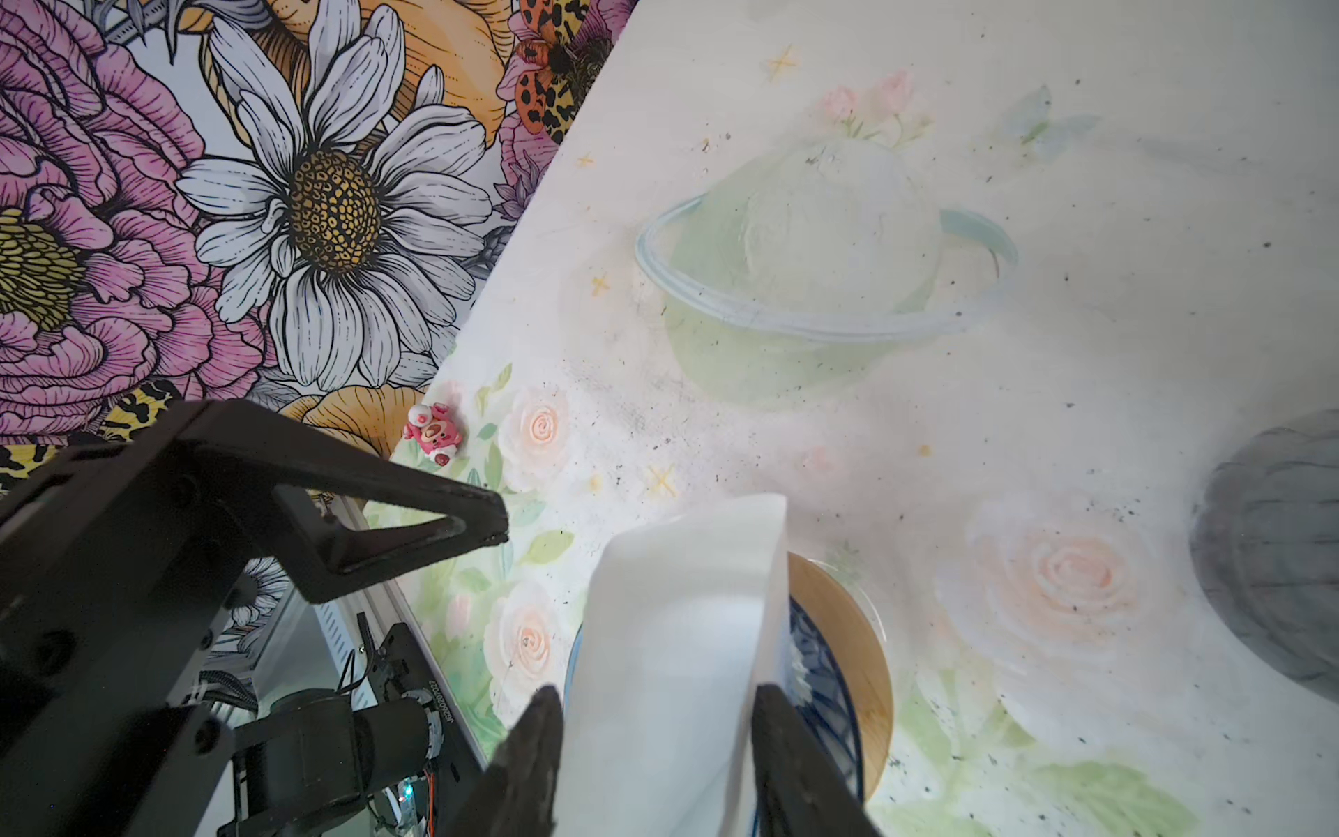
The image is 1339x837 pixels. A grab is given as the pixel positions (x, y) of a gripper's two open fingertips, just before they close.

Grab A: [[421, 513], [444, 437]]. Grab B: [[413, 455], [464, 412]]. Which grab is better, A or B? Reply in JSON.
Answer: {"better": "B", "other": "finger_hits_object"}

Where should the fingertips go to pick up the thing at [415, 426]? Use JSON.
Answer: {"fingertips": [[441, 475], [444, 395]]}

